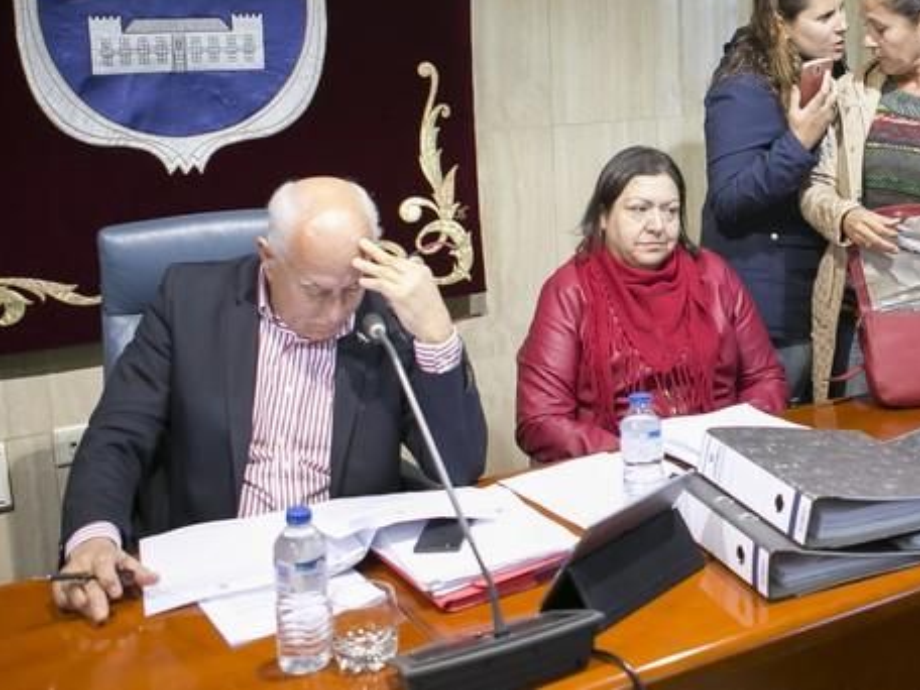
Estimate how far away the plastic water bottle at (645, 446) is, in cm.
194.2
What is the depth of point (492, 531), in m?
1.73
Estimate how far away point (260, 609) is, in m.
1.63
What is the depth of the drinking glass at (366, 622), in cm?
156.5
